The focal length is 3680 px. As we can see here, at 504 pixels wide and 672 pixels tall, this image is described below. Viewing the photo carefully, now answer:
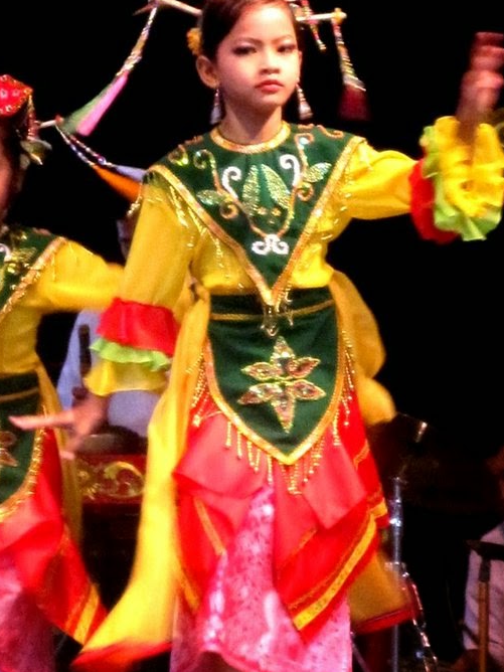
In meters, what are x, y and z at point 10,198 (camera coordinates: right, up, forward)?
(-0.44, 0.25, 6.67)

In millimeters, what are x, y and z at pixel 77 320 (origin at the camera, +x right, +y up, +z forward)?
(-431, 39, 9105)

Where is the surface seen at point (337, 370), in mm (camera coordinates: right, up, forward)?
(135, -55, 5809)

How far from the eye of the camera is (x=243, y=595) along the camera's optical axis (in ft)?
18.1

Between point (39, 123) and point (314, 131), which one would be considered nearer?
point (314, 131)

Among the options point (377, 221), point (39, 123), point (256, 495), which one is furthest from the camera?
point (377, 221)

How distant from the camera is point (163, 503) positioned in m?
5.75

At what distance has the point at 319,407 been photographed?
572cm

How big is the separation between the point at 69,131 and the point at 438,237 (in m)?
0.82

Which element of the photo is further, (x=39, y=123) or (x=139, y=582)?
(x=39, y=123)

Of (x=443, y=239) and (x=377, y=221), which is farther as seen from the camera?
(x=377, y=221)

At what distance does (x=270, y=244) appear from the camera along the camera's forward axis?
18.9 feet

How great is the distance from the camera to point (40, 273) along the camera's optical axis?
6.53 m

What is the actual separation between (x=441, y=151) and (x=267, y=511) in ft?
2.00

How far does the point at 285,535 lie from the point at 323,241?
0.53 meters

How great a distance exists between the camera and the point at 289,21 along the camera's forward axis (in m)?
5.88

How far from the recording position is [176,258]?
5.85 m

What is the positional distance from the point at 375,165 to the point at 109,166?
141 centimetres

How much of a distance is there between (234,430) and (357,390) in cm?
38

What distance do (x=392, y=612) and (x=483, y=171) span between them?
83cm

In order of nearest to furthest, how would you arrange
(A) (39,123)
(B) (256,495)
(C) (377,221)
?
1. (B) (256,495)
2. (A) (39,123)
3. (C) (377,221)

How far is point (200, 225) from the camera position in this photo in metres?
5.82

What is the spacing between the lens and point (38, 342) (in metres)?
10.1
